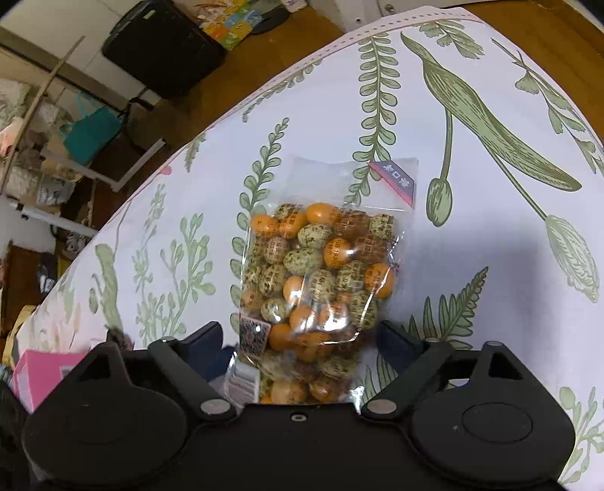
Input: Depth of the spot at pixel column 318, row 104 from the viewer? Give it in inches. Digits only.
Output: 7.8
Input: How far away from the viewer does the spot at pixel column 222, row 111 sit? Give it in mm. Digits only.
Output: 974
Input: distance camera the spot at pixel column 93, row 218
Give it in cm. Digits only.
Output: 95.4
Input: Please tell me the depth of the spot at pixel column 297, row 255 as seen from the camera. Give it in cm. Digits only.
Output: 14.0
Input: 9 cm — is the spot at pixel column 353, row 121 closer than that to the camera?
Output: No
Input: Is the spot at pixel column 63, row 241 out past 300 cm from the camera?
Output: No
